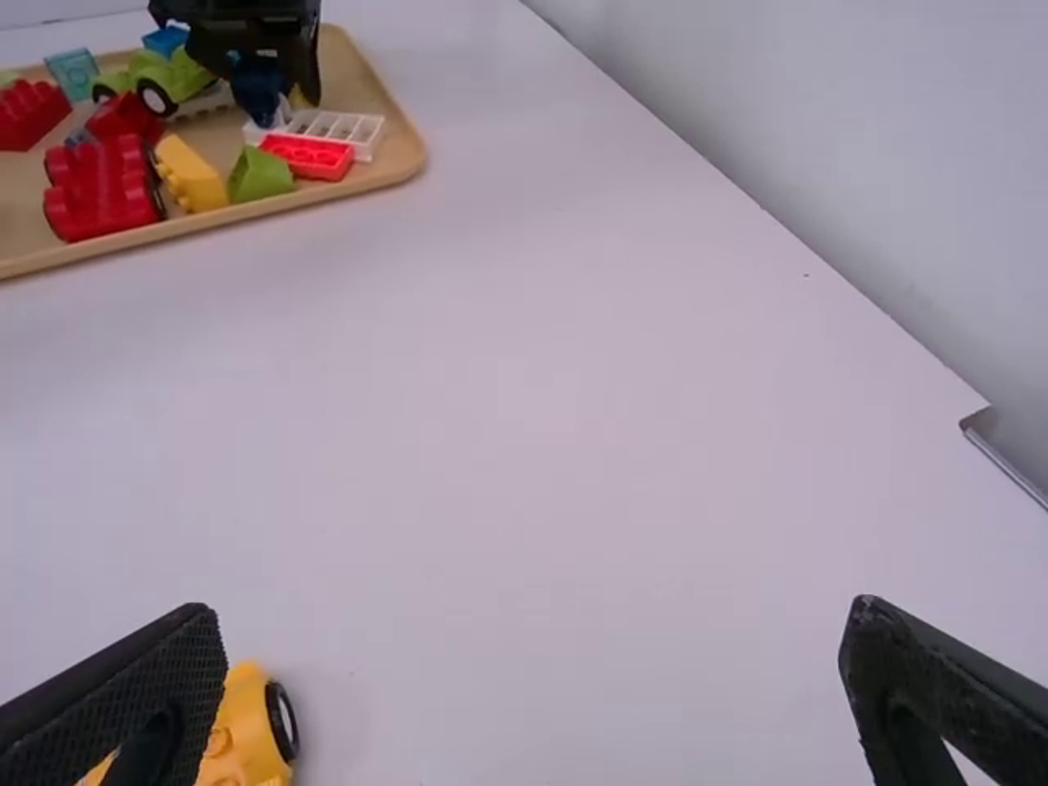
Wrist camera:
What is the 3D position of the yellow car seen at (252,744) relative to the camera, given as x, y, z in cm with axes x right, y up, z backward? (-8.9, -11.2, -20.7)
